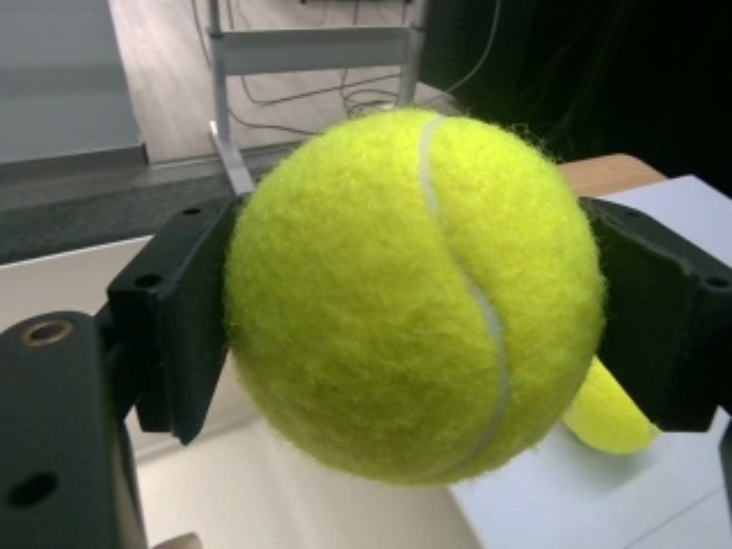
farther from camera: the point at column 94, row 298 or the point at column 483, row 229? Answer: point at column 94, row 298
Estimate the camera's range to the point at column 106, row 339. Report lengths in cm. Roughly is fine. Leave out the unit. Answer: 8
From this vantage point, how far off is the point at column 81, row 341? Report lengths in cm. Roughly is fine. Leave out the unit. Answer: 7
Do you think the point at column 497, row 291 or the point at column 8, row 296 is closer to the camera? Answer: point at column 497, row 291
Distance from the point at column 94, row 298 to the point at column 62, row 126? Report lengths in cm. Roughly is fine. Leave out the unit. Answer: 166
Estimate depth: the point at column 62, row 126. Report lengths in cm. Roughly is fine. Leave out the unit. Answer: 159
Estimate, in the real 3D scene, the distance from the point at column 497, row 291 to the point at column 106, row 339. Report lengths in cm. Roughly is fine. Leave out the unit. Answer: 6
